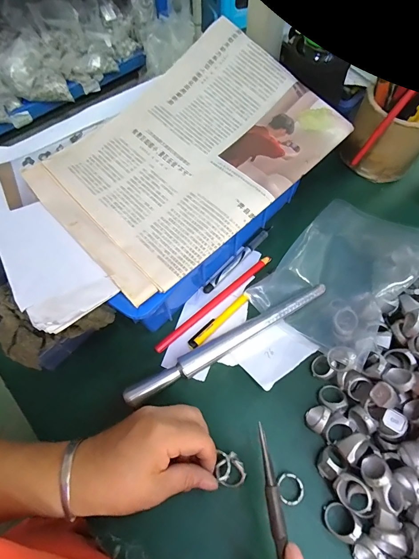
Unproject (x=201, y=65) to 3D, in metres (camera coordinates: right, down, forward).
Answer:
(-0.008, -0.233, 0.353)

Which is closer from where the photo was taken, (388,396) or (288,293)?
(388,396)

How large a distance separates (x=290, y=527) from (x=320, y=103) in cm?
39.8

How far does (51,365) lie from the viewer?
1.092 feet

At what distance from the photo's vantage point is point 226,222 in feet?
0.968

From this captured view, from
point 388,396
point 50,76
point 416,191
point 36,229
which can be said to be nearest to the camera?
point 388,396

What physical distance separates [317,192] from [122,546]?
440 mm

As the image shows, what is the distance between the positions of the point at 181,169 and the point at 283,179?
10.1cm

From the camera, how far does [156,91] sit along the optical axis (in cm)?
36.1

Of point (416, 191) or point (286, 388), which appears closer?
point (286, 388)

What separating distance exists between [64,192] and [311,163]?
243 millimetres

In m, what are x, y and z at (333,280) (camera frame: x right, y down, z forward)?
(0.144, 0.001, 0.378)

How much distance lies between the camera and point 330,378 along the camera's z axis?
1.068ft

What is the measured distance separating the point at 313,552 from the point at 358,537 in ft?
0.130

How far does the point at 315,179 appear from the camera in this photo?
1.480 feet

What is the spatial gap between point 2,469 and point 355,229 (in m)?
0.426

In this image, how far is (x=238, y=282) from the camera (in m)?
0.375

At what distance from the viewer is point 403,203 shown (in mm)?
429

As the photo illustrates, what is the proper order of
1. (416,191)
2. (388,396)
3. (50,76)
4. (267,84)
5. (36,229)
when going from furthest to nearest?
(50,76)
(416,191)
(267,84)
(36,229)
(388,396)

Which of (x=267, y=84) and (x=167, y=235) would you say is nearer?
(x=167, y=235)

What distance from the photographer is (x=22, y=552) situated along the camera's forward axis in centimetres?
17.7

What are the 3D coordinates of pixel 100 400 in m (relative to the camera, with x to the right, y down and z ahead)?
(-0.119, 0.133, 0.355)

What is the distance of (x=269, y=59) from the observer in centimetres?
34.4
